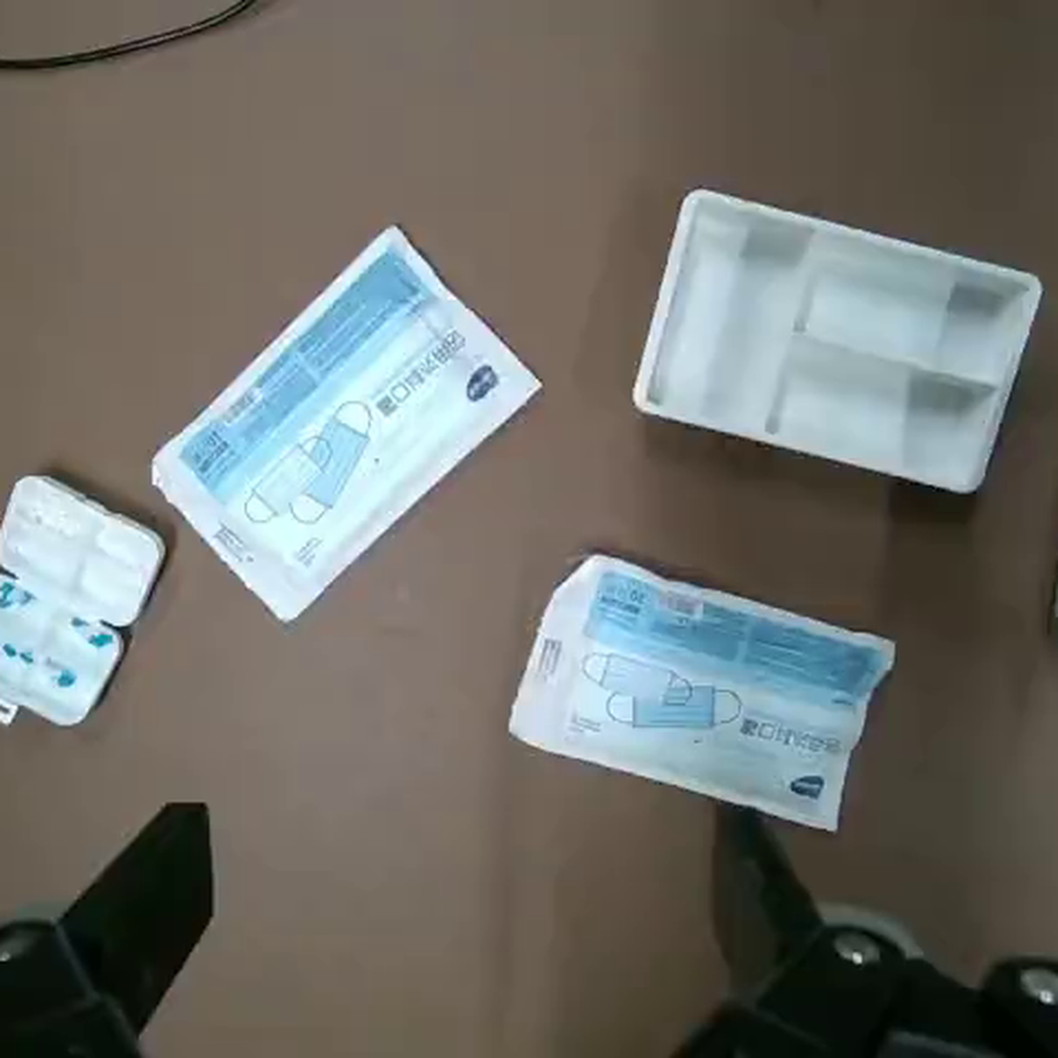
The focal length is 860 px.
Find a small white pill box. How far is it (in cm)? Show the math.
Location: (36, 638)
Endpoints: (0, 722), (97, 505)
Size in pixels = √((97 - 0)² + (722 - 505)²) = 238 px
Actual size ≈ 17.5 cm
Depth = focal length × actual size / size in pixels = 860 × 17.5 / 238 = 63.2 cm
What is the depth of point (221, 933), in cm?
64.1
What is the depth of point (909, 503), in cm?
59.0
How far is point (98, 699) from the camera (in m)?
0.62
